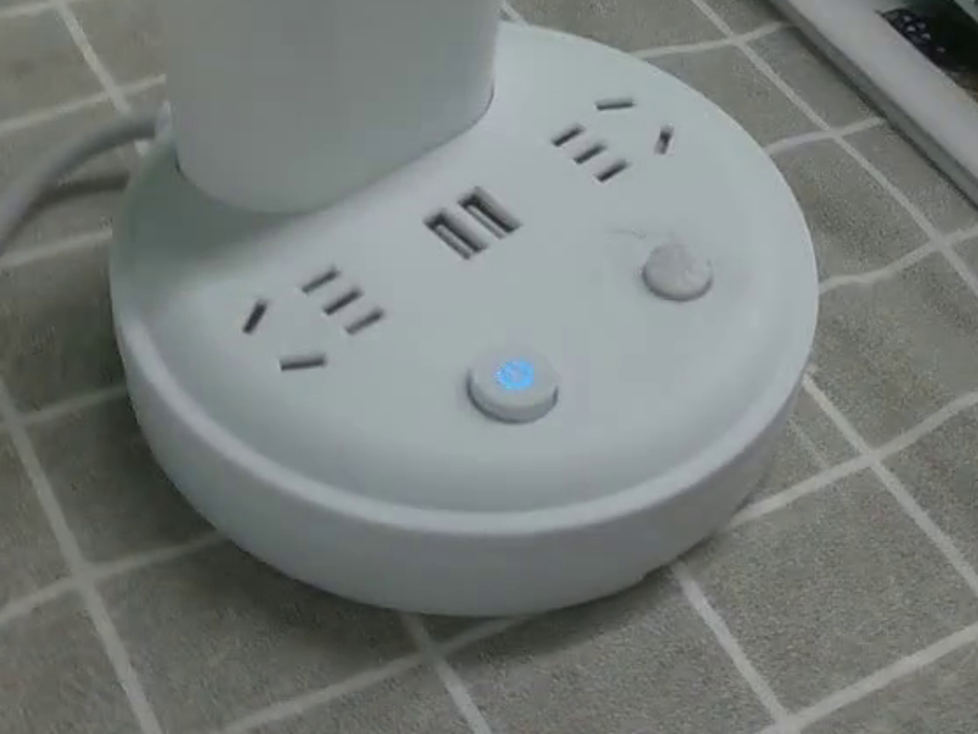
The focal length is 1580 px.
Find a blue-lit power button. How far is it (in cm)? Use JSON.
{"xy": [510, 378], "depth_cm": 27.2}
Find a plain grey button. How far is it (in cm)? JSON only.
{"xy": [682, 276], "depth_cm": 29.2}
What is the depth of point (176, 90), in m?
0.28
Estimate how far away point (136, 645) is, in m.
0.27
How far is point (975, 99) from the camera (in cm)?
36.8
